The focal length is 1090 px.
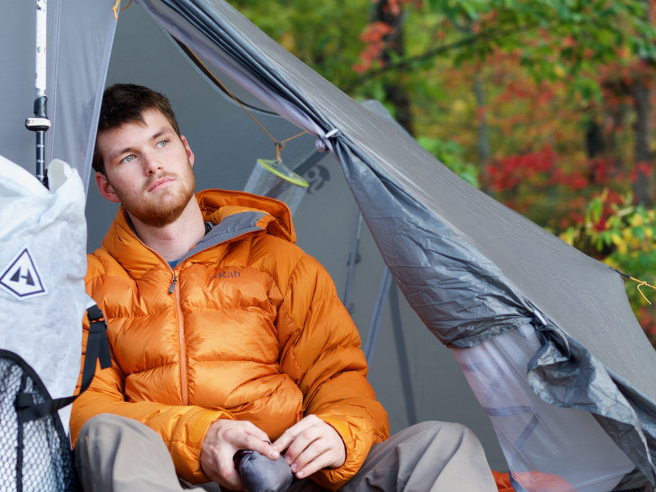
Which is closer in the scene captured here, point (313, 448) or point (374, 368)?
point (313, 448)

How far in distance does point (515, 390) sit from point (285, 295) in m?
0.68

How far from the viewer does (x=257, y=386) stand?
9.58 ft

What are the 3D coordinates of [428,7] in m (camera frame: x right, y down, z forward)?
(0.66, -1.56, 7.18)

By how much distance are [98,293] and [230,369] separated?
0.42m

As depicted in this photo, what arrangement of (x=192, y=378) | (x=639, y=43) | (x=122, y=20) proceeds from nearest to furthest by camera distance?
(x=192, y=378), (x=122, y=20), (x=639, y=43)

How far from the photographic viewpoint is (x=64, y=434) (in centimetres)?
255

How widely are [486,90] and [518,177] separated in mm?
2742

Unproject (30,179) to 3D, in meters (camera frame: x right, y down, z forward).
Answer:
(-0.74, -0.17, 2.73)

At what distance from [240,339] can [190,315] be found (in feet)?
0.49

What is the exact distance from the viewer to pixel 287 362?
3.02 meters

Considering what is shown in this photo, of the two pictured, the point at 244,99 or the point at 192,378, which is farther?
the point at 244,99

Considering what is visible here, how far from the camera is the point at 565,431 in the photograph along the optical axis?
9.13ft

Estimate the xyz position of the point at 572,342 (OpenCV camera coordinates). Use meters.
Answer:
(0.57, 0.23, 2.56)

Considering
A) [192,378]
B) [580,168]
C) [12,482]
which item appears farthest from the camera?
[580,168]

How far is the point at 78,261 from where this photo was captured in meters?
2.65

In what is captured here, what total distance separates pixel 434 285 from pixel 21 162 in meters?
1.31

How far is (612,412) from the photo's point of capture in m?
2.48

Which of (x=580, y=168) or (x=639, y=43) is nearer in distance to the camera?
(x=639, y=43)

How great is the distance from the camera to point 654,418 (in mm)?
2597

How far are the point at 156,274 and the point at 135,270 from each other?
0.06 m

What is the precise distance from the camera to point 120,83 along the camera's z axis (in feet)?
11.8

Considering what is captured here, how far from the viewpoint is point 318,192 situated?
4081 millimetres
